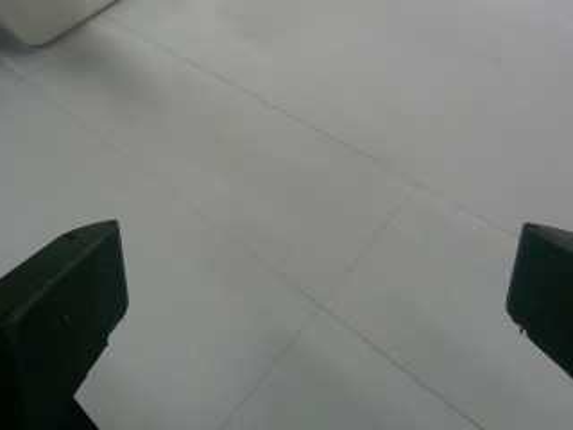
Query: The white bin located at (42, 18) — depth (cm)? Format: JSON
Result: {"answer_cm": 31.2}
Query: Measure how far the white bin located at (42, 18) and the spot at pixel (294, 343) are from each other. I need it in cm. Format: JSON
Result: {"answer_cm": 32.6}
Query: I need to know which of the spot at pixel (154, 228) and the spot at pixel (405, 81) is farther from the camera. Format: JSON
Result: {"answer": "spot at pixel (405, 81)"}
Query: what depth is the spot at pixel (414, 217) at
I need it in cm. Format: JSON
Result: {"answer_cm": 21.7}
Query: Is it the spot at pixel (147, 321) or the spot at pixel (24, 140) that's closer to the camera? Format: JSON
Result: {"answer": "spot at pixel (147, 321)"}
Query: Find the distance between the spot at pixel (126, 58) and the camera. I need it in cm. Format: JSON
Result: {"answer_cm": 31.3}
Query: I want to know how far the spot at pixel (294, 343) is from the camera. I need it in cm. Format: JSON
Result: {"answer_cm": 18.9}
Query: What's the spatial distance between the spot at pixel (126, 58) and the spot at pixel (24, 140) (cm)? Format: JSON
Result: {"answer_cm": 10.2}
